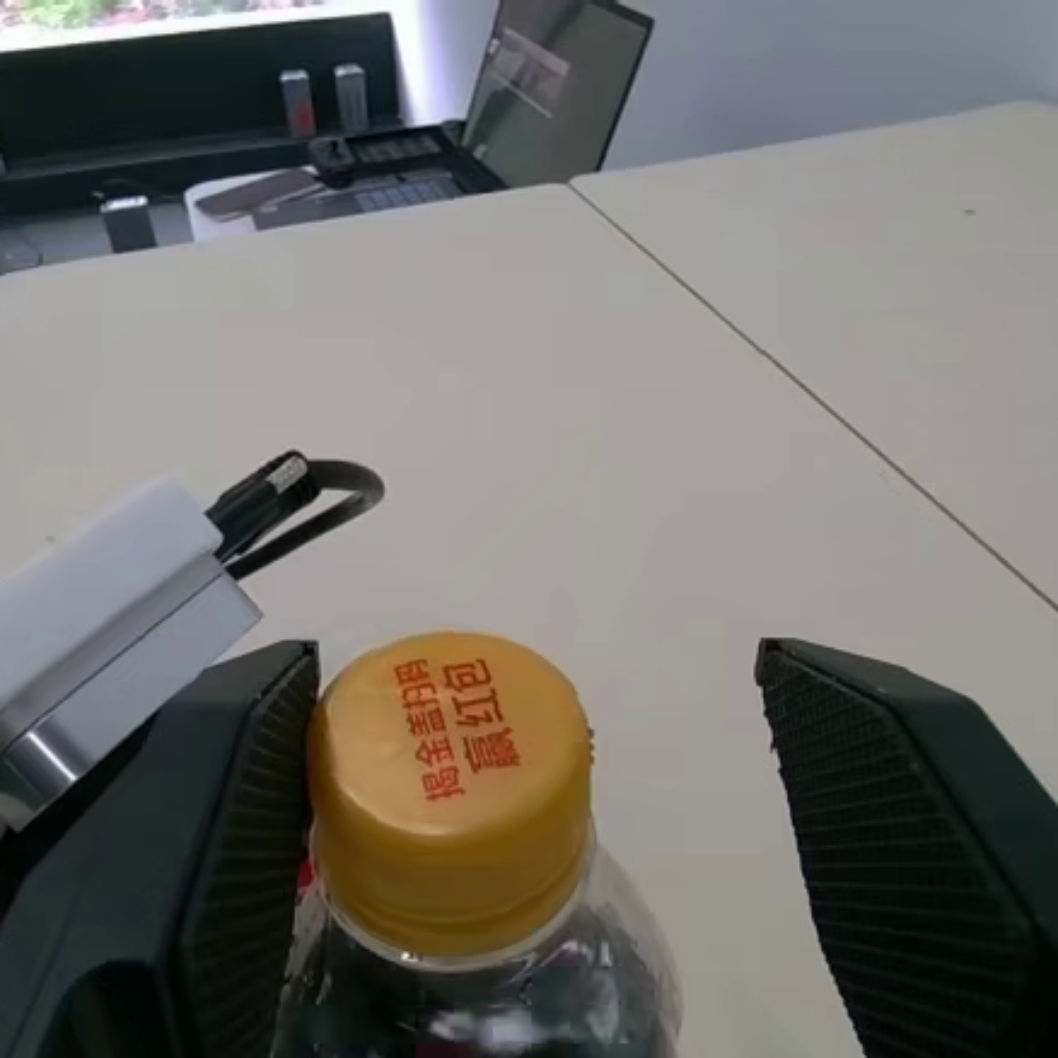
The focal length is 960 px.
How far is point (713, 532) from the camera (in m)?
0.365
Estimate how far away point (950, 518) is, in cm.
36.5
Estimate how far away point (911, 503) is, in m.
0.369
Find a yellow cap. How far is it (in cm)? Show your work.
Position in the image: (450, 750)
Edge pixels: (450, 634), (450, 952)
Size in pixels = 952 - 634 = 318 px
Actual size ~ 3.1 cm
Depth = focal length * actual size / size in pixels = 960 * 3.1 / 318 = 9.4 cm
